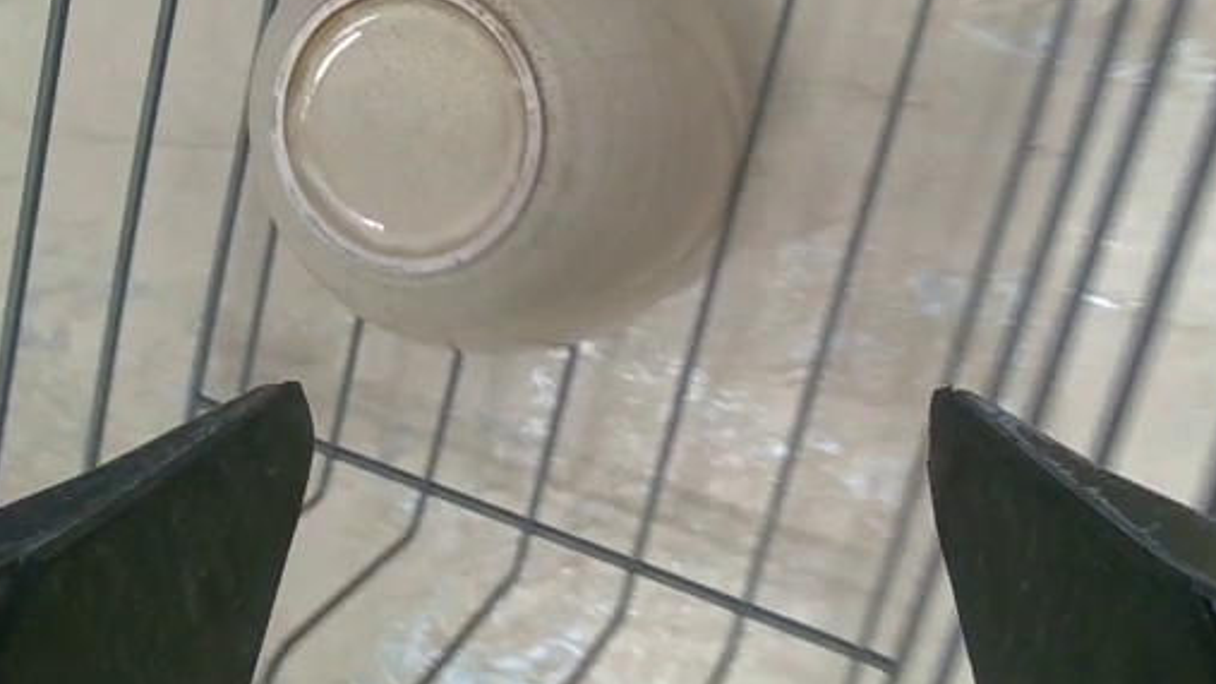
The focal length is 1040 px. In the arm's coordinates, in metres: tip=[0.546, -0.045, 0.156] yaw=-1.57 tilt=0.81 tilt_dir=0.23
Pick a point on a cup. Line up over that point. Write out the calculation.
Cup: pixel (504, 123)
Where the gripper would land: (749, 300)
Gap right in the image ≈ -0.037 m
Gap up in the image ≈ 0.043 m
Image right, in the arm's axes = (cos(yaw), sin(yaw)) = (cos(-1.57), sin(-1.57)) = (0.001, -1.000)
Image up, in the arm's axes = (-sin(yaw), cos(yaw)) = (1.000, 0.001)
Move = gap right × image right + gap up × image up = -0.037 × (0.001, -1.000) + 0.043 × (1.000, 0.001) = (0.043, 0.037) m
New position = tip + move = (0.546, -0.045) + (0.043, 0.037) = (0.589, -0.008) m
Distance to move = √(0.043² + 0.037²) = 0.057 m
Lined up to begin with (within 0.02 m)? 0.057 ≥ 0.02, so no
